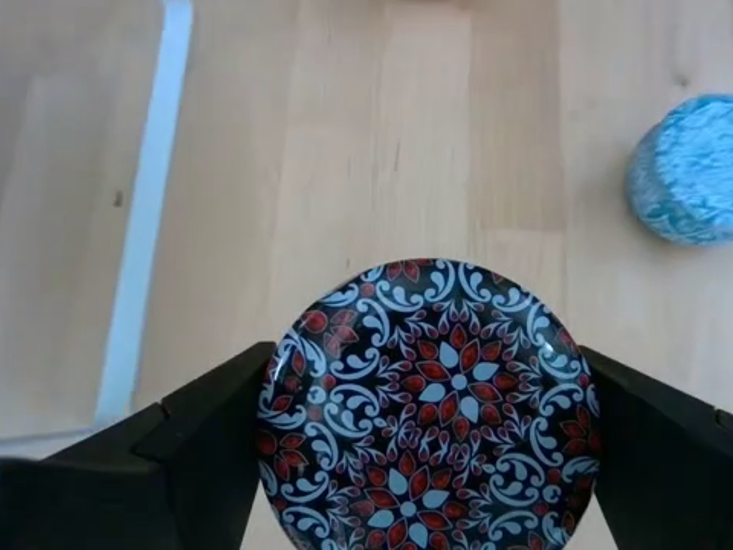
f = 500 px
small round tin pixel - x=431, y=411
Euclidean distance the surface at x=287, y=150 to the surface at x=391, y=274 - 19.0 centimeters
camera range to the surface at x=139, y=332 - 24.0 centimeters
